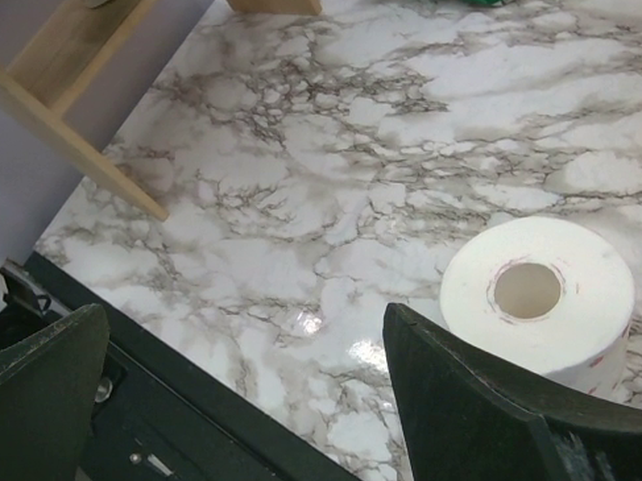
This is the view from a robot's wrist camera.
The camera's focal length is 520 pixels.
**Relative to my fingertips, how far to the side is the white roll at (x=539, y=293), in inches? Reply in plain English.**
It's 7.2 inches right.

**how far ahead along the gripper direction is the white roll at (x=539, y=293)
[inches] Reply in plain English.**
Estimated 4.2 inches.

